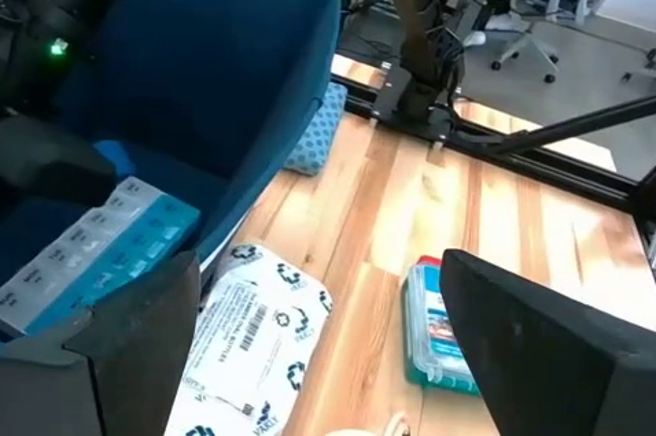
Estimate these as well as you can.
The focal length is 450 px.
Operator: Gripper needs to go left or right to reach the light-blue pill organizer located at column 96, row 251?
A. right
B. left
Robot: B. left
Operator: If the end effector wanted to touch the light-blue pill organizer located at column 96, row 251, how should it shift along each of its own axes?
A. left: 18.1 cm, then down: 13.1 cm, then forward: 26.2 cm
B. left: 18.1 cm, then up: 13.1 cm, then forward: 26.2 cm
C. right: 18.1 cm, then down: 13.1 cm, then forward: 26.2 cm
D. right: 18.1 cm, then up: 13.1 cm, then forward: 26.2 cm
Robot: A. left: 18.1 cm, then down: 13.1 cm, then forward: 26.2 cm
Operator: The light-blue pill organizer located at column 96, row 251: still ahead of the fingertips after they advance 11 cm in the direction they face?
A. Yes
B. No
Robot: A. Yes
